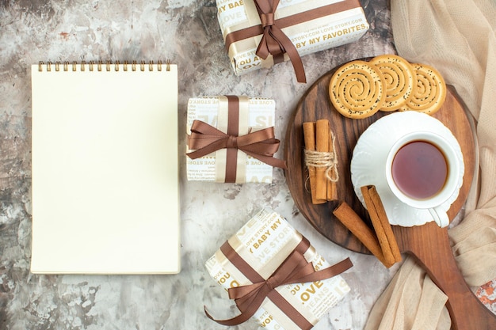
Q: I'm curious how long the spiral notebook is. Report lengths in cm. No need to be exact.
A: 26 centimetres
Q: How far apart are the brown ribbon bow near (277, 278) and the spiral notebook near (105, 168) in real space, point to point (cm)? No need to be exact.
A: 26 centimetres
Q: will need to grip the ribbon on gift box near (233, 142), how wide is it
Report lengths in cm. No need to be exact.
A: 11 centimetres
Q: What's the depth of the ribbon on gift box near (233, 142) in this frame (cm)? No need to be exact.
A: 83 centimetres
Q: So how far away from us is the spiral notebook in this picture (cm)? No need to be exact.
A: 89 centimetres
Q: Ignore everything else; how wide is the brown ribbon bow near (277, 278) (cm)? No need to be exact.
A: 18 centimetres
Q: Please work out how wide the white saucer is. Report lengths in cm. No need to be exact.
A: 13 centimetres
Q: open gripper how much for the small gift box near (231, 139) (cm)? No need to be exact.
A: 10 centimetres
